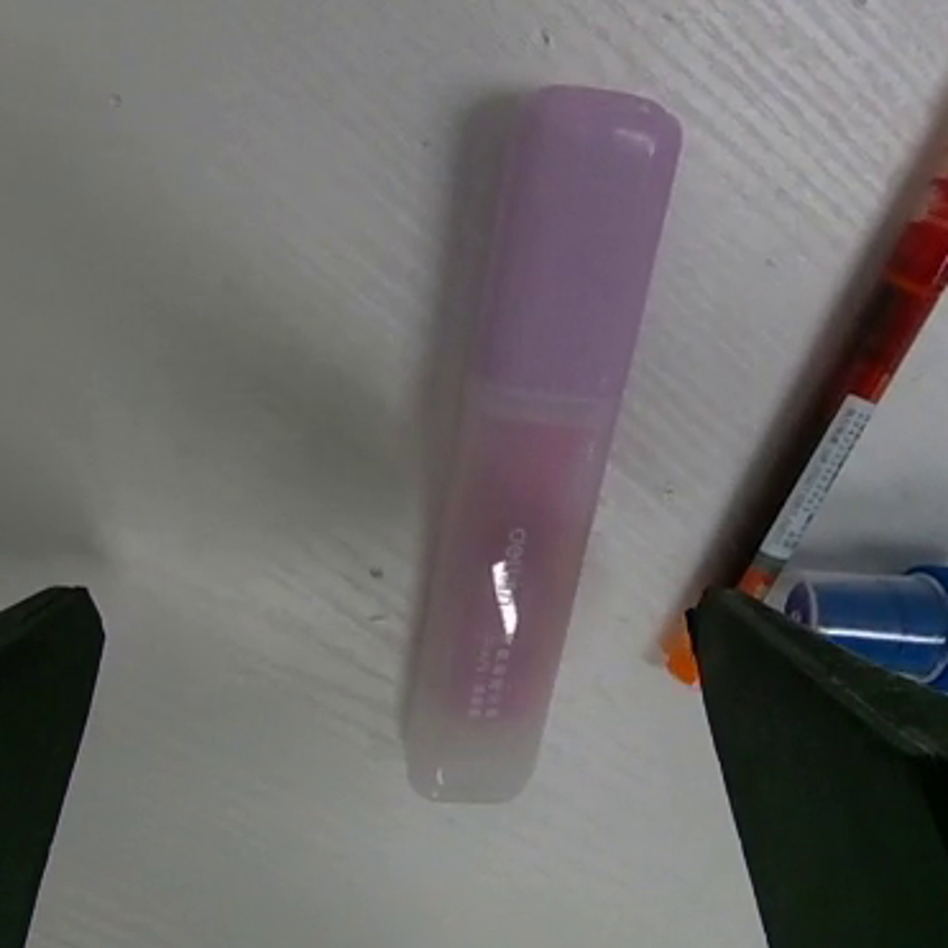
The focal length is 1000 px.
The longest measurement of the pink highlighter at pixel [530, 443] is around 12cm.
